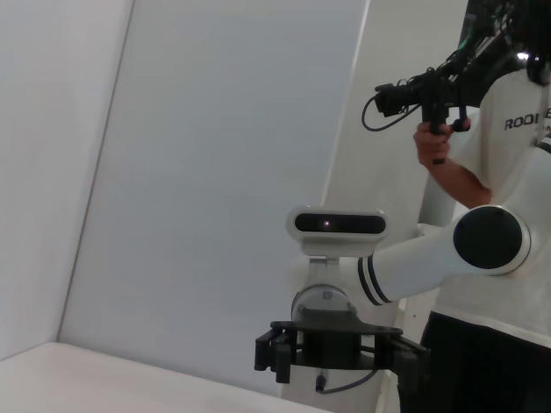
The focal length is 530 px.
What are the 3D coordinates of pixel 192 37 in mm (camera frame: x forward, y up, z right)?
(918, 290, -142)

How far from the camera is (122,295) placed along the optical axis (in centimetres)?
91.7

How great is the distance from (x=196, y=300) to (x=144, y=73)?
401 mm

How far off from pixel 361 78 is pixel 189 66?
3.411 ft

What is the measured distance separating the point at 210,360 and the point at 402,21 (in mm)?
1393

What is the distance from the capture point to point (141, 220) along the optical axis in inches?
36.11

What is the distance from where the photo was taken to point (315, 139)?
89.5 cm

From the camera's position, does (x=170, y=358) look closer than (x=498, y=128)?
Yes

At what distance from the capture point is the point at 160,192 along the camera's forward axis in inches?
36.05

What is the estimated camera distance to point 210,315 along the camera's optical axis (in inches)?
35.71

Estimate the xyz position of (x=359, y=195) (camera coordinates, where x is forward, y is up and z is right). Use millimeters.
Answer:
(1821, 36, 285)

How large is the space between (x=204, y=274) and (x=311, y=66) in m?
0.394

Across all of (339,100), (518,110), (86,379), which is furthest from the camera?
(518,110)

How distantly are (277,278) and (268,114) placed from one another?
10.94 inches

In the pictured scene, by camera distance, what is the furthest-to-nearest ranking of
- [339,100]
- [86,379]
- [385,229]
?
[339,100] → [86,379] → [385,229]

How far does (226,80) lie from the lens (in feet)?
2.987

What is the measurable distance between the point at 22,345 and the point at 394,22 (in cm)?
153.6

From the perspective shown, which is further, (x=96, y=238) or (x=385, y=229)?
(x=96, y=238)

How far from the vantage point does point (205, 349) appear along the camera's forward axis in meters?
0.907

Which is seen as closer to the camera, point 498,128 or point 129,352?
point 129,352

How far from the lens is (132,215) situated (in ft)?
3.013

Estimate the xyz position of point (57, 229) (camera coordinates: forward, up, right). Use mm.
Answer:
(842, -36, -342)

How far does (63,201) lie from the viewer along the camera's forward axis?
84.2 centimetres
